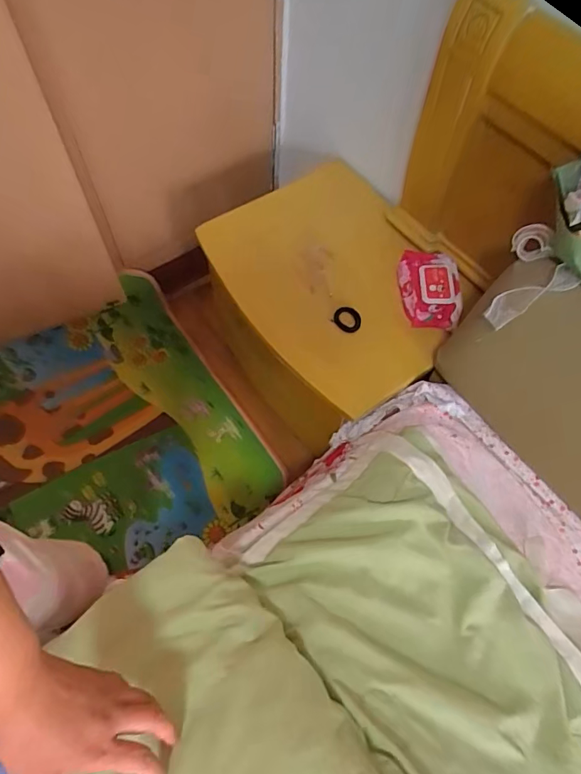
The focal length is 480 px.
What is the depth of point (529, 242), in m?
0.664
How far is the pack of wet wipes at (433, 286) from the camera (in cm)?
93.4
